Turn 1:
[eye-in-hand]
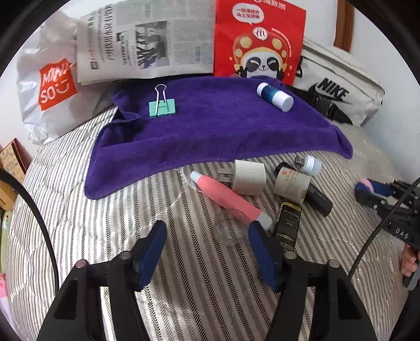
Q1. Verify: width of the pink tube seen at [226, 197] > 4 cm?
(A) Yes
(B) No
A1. B

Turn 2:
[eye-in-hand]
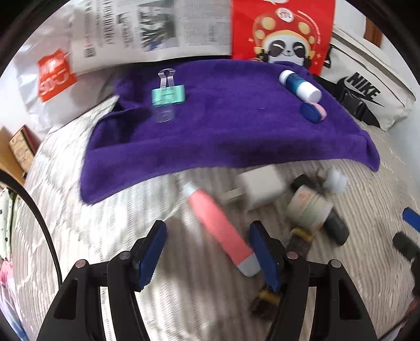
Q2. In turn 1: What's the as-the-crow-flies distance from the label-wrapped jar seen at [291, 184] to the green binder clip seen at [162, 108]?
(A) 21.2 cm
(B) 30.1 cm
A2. A

